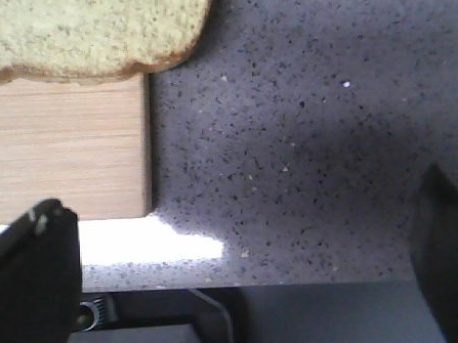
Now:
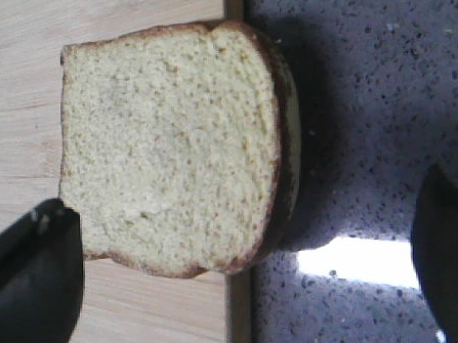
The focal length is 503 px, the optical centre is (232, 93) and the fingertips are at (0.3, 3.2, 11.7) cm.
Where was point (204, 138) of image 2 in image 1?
out of view
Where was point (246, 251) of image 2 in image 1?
[185, 45]
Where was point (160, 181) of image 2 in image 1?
out of view
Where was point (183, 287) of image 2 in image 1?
[91, 99]
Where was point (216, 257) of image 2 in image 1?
[154, 53]
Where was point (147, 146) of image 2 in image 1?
out of view
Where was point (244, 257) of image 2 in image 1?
[183, 49]
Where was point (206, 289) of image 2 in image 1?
[118, 96]
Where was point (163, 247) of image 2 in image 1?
[91, 52]
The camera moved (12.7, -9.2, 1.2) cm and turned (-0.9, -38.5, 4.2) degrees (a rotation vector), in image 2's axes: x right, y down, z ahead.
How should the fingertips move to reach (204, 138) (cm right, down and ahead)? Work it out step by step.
In image 1: out of view, so can't triangulate
Depth by eye ≈ 21.4 cm
Right of the camera = (x - centre x) × depth / focal length = (204 - 232) × 21.4 / 503 = -1.2 cm
Down from the camera = (y - centre y) × depth / focal length = (138 - 93) × 21.4 / 503 = 1.9 cm
Offset = (right, down, depth) - fingertips = (-1.2, 1.9, 21.4) - (0.3, 3.2, 11.7) = (-1.5, -1.3, 9.7) cm
Between the fingers? no
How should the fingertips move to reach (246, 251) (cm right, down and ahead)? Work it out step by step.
In image 1: (185, 45)
Lens distortion: small
With the camera's turn undone = (185, 45) rotated by (0.9, 38.5, -4.2) degrees = (556, 17)
Disparity in x = 556 - 246 = 310 px
Pixels from centre = 556 - 232 = 324 px
Depth = (focal length × move right - pixels from centre × move ahead) / disparity = (503 × 12.7 - 324 × 1.2) / 310 = (6388.1 - 388.8) / 310 = 5999.3 / 310 = 19.4 cm
Right of the camera = (x - centre x) × depth / focal length = (246 - 232) × 19.4 / 503 = 0.5 cm
Down from the camera = (y - centre y) × depth / focal length = (251 - 93) × 19.4 / 503 = 6.1 cm
Offset = (right, down, depth) - fingertips = (0.5, 6.1, 19.4) - (0.3, 3.2, 11.7) = (0.2, 2.9, 7.7) cm
Between the fingers? no
